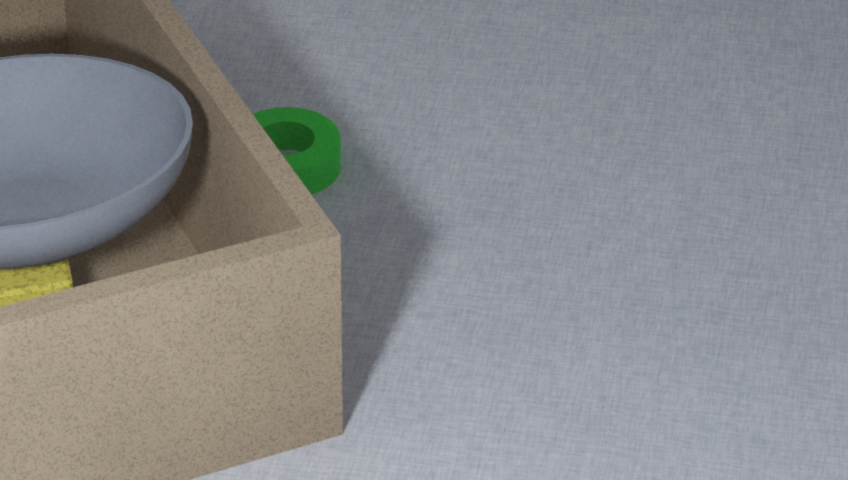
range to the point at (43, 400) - 1.18 m.
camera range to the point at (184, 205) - 1.39 m.
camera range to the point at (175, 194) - 1.40 m.
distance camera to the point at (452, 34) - 1.56 m.
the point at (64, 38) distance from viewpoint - 1.53 m.
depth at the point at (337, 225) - 1.41 m.
